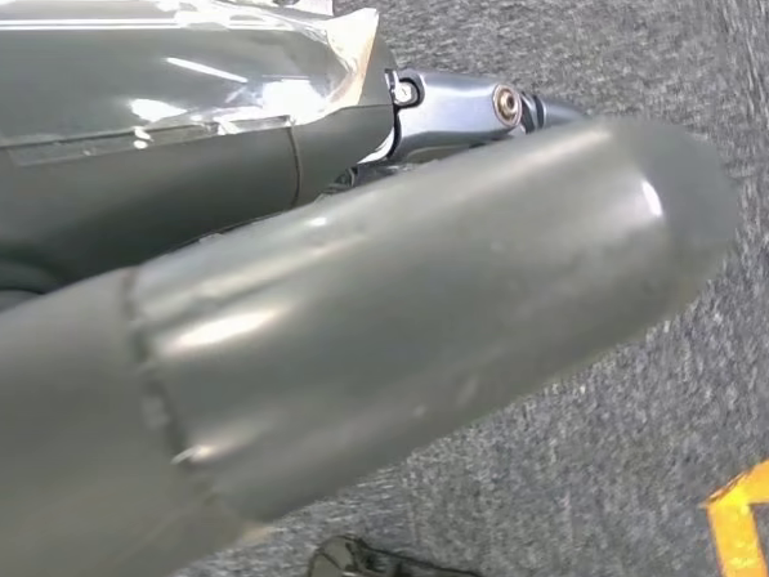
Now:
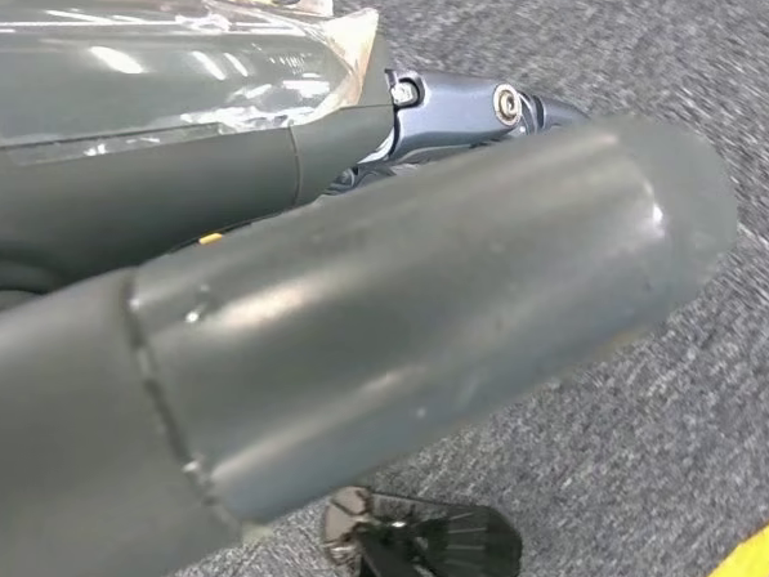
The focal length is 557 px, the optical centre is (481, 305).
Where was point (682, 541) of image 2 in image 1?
out of view
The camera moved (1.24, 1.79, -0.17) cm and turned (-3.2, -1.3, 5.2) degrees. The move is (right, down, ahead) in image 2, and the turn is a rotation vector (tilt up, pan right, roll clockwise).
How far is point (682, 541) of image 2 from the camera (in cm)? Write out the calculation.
Match in image 1: out of view, so can't triangulate
Estimated depth ≈ 44.8 cm
